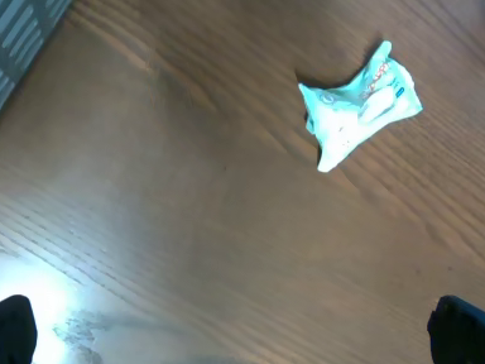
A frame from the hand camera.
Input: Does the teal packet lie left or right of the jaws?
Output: Right!
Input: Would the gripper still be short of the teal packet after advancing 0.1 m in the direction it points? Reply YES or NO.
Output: YES
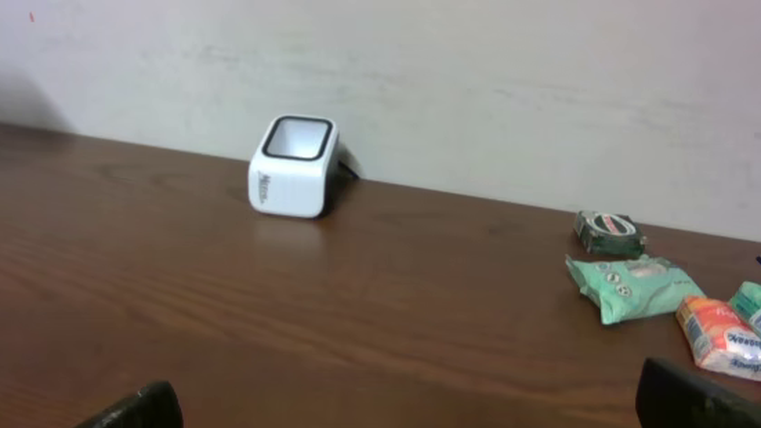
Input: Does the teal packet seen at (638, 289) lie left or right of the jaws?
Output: Right!
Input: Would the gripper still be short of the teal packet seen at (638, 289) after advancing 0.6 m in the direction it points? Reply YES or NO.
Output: NO
